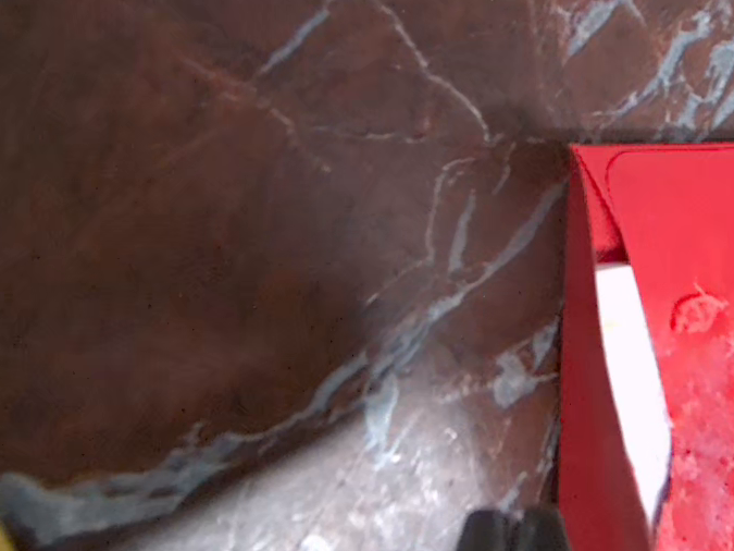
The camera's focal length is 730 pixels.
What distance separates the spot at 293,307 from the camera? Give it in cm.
It's roughly 11.4 centimeters from the lens.
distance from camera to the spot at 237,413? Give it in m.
Its depth is about 0.116 meters.
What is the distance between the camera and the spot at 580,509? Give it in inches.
I'd estimate 5.3 inches.
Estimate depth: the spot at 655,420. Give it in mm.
That's 135 millimeters.
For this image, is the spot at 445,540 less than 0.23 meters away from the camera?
Yes
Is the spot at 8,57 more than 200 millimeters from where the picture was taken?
No
